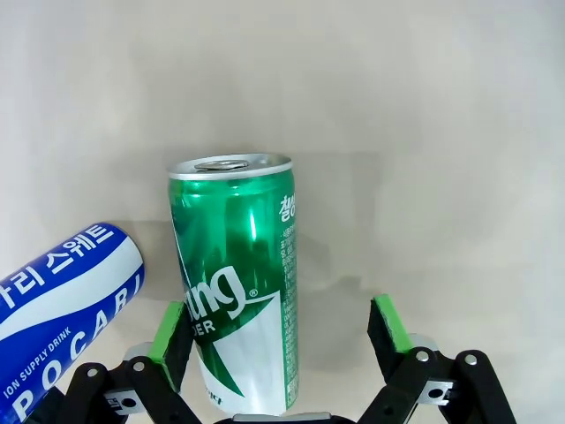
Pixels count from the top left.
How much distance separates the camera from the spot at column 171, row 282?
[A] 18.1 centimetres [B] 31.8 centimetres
A
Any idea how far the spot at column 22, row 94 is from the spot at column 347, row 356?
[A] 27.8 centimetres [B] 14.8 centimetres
A
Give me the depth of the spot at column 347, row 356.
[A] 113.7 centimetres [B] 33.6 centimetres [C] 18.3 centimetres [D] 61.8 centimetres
C
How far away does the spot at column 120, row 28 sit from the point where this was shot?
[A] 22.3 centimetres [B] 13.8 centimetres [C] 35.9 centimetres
B
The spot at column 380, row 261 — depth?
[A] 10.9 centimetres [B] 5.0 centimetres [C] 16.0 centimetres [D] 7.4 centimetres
C
